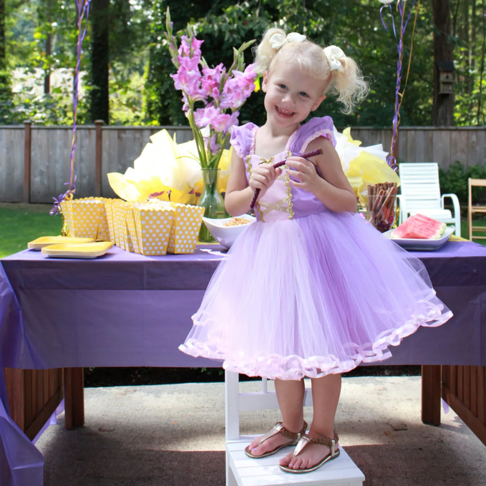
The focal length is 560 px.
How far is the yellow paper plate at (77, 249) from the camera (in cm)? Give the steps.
Edge pixels: (41, 251), (111, 247)
Real size ≈ 21.9 cm
Size in the image = √((111 - 41)² + (251 - 247)²) = 70 px
Distance = focal length · real size / size in the image = 560 · 21.9 / 70 = 175.2 cm
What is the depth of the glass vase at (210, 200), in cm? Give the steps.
Edge pixels: (211, 168), (212, 242)
Real size ≈ 28.3 cm
Size in the image = √((212 - 211)² + (242 - 168)²) = 74 px
Distance = focal length · real size / size in the image = 560 · 28.3 / 74 = 214.2 cm
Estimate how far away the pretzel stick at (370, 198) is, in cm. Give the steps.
Edge pixels: (370, 184), (369, 211)
Real size ≈ 10.1 cm
Size in the image = √((370 - 369)² + (211 - 184)²) = 27 px
Distance = focal length · real size / size in the image = 560 · 10.1 / 27 = 209.5 cm
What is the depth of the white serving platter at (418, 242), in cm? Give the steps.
Edge pixels: (382, 234), (454, 230)
Real size ≈ 23.7 cm
Size in the image = √((454 - 382)² + (234 - 230)²) = 72 px
Distance = focal length · real size / size in the image = 560 · 23.7 / 72 = 184.3 cm
